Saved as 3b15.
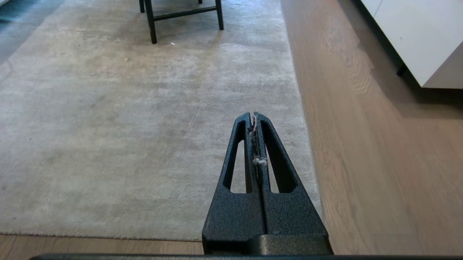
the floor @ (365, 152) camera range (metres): 0.88
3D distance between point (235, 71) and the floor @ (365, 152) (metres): 0.67
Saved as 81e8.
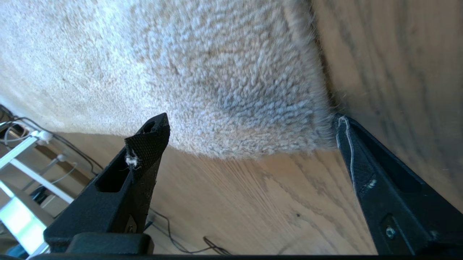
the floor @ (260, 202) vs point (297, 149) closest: point (297, 149)
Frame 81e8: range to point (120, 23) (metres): 0.15
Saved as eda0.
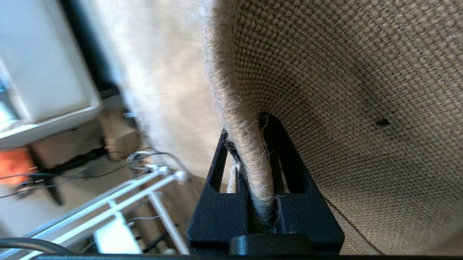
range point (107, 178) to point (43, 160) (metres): 0.51
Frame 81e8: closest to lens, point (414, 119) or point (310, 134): point (414, 119)
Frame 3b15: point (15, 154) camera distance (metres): 0.83
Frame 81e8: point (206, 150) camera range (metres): 0.24
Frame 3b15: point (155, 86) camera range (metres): 1.06
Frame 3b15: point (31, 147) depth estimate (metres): 0.85
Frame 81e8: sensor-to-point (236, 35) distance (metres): 0.12
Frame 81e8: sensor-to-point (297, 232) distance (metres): 0.31
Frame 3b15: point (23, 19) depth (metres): 1.37
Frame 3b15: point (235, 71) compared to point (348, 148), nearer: point (348, 148)
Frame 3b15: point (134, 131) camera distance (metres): 0.91
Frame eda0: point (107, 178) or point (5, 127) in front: point (5, 127)
